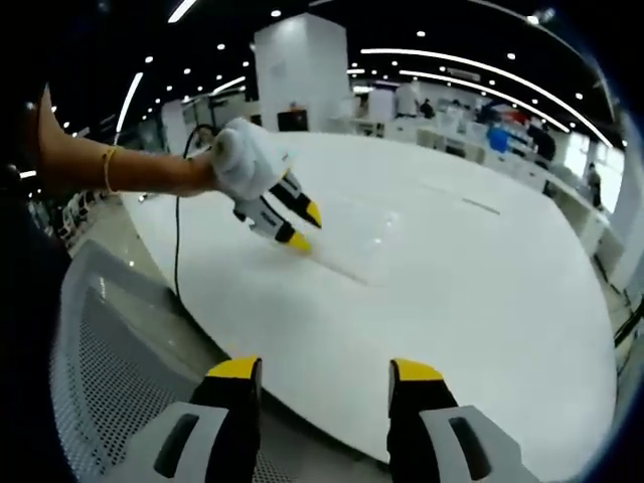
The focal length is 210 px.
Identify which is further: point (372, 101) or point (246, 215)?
point (372, 101)

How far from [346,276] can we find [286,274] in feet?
0.27

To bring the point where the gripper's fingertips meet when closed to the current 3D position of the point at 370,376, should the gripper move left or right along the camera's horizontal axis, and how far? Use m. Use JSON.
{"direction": "right", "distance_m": 0.034}

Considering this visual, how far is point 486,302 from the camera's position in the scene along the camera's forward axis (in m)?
0.23

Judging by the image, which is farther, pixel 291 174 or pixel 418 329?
pixel 291 174

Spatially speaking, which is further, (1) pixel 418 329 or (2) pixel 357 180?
(2) pixel 357 180

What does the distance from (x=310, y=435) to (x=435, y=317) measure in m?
0.19

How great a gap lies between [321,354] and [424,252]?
0.729ft

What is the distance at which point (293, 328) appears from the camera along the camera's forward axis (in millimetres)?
223

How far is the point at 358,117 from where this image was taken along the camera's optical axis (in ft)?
7.41

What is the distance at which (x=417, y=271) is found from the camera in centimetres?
28.0

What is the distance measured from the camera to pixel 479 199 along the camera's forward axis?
0.47 m

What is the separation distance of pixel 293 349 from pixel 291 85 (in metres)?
3.16

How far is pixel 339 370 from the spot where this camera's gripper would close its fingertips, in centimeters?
7.9

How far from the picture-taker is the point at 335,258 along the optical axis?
308mm

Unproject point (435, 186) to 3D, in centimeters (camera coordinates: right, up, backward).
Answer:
(31.3, 19.7, -51.4)

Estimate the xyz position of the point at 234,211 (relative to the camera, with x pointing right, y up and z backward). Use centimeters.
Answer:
(-10.2, 5.3, -23.0)

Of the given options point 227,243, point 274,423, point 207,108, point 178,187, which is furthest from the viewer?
point 207,108

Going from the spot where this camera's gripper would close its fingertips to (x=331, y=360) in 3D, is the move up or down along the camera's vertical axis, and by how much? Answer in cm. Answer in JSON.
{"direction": "down", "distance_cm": 4.7}

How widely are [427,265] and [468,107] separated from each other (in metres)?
6.38

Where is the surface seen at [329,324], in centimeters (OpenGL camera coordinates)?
(0.7, -7.4, -22.6)

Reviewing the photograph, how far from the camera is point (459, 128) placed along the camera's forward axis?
172.0 cm

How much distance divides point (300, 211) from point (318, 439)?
0.27 m

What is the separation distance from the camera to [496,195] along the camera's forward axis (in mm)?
500

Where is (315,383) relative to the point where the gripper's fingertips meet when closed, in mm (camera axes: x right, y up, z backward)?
(-18, -64, -48)

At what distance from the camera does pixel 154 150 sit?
3461 millimetres

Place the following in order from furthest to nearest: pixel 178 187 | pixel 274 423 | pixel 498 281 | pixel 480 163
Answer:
pixel 480 163
pixel 498 281
pixel 178 187
pixel 274 423
